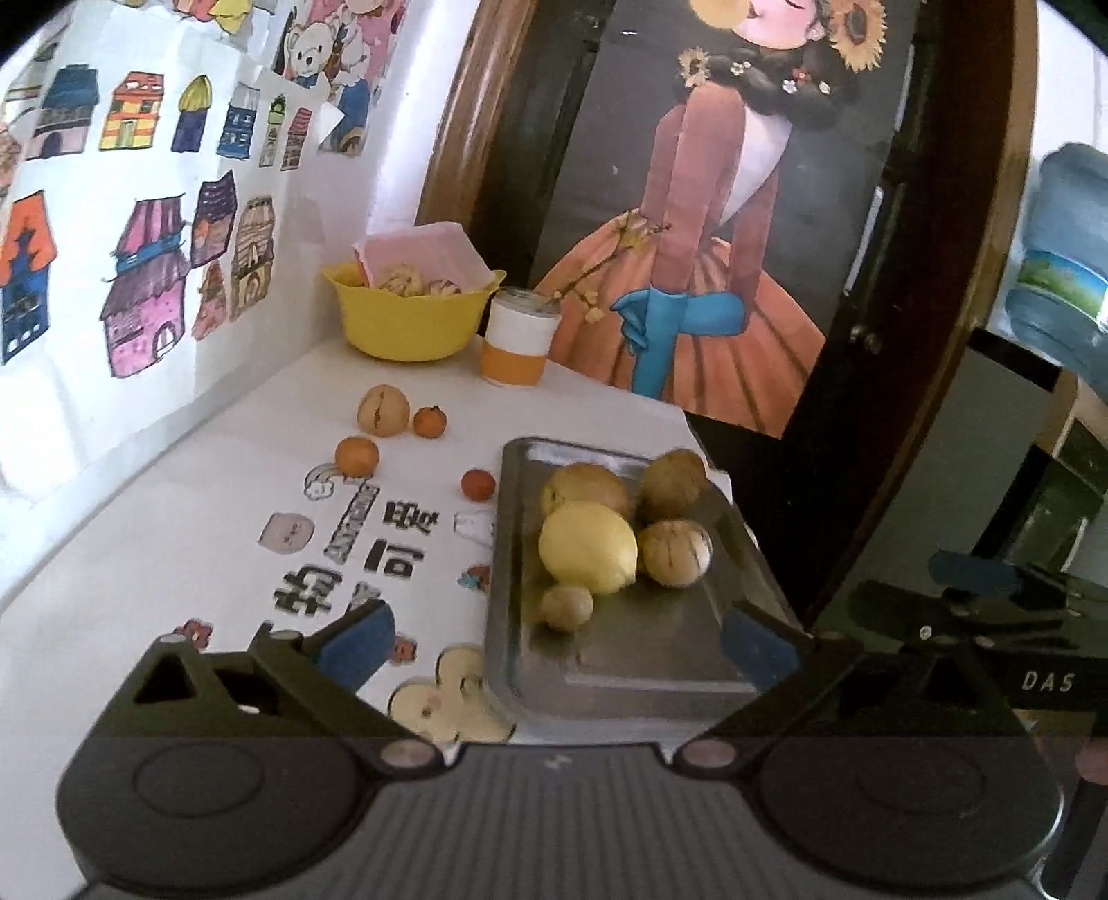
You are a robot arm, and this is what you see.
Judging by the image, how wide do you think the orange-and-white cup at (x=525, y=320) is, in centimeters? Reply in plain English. The physical width of the orange-and-white cup at (x=525, y=320) comes out to 7.4 centimeters.
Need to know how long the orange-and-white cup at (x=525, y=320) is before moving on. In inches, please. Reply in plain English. The real-world length of the orange-and-white cup at (x=525, y=320) comes to approximately 4.4 inches.
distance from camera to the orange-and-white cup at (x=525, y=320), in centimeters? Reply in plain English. From the viewpoint of this photo, the orange-and-white cup at (x=525, y=320) is 54.5 centimeters away.
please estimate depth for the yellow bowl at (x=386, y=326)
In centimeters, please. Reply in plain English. From the viewpoint of this photo, the yellow bowl at (x=386, y=326) is 50.7 centimeters away.
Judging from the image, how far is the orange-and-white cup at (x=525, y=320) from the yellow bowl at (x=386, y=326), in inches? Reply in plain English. In the real scene, the orange-and-white cup at (x=525, y=320) and the yellow bowl at (x=386, y=326) are separated by 5.9 inches, point to point.
